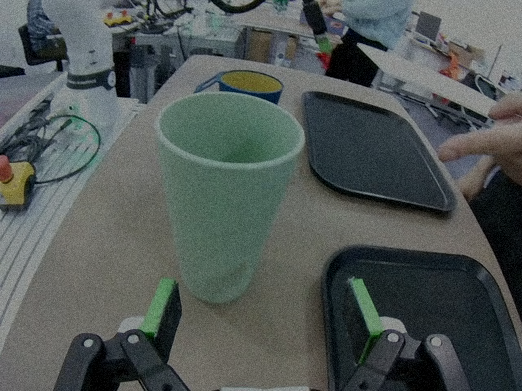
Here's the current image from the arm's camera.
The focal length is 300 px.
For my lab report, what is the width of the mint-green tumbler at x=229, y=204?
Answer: 7.4 cm
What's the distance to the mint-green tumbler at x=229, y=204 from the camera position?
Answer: 15.7 cm
